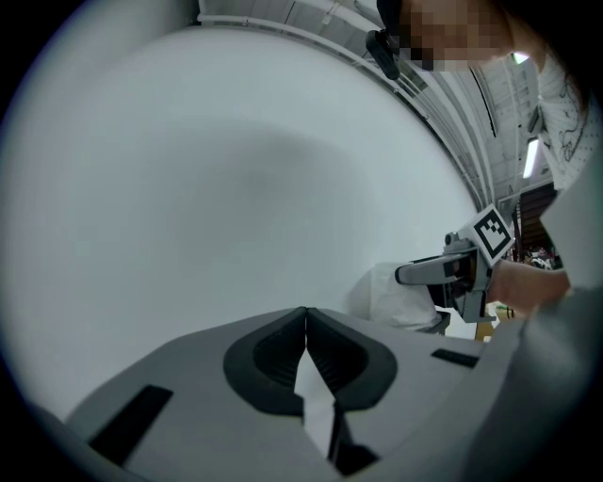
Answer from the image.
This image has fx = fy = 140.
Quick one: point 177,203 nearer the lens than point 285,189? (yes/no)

yes

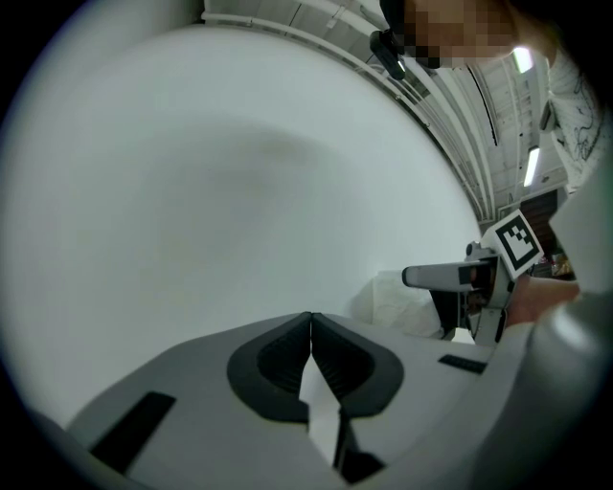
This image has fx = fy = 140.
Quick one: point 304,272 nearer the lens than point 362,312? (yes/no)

yes

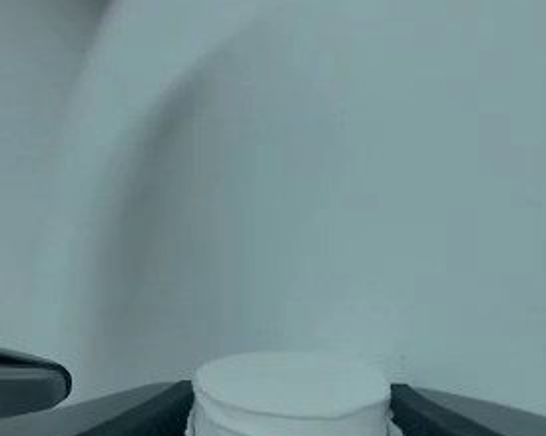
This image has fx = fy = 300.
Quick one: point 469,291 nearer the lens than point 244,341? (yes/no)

yes

